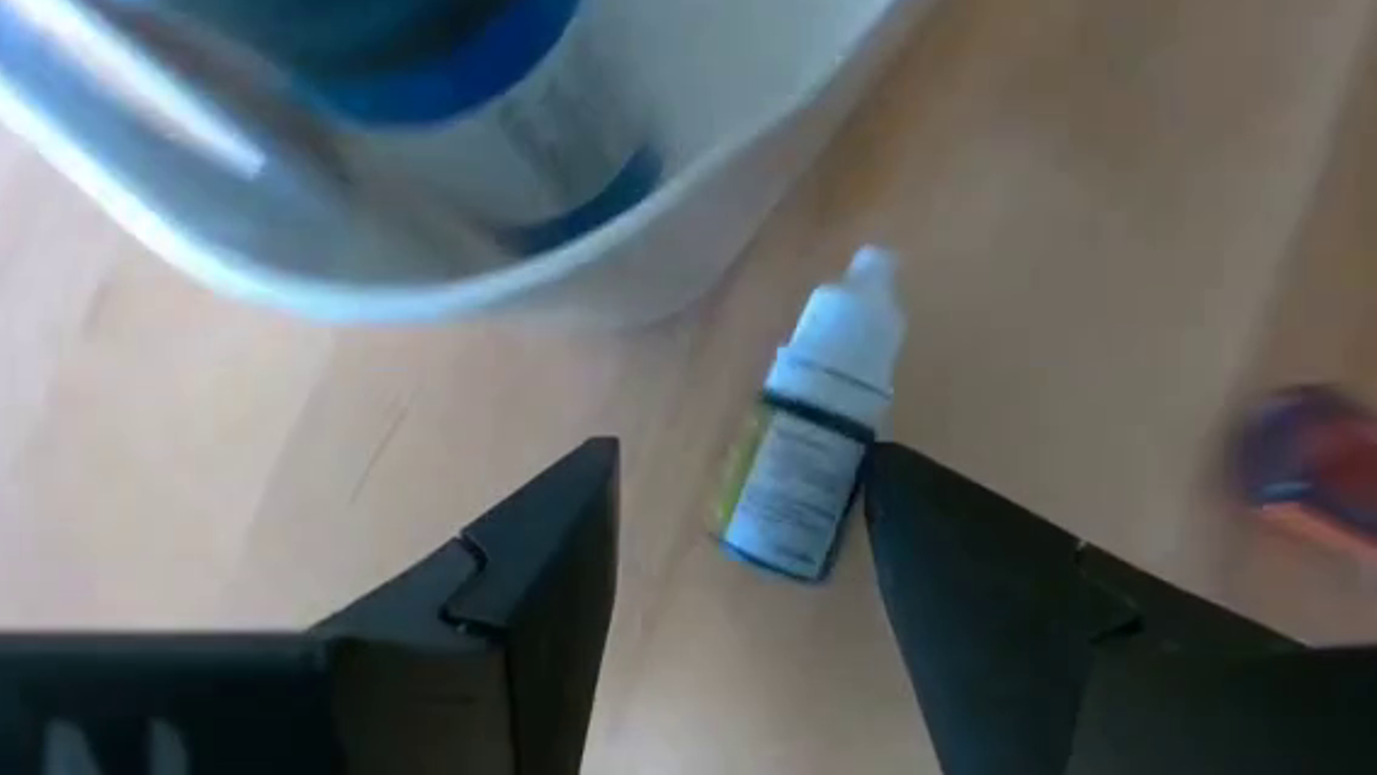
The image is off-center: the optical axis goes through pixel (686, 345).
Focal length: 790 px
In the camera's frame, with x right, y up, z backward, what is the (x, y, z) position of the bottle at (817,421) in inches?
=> (0.7, -0.4, -4.3)
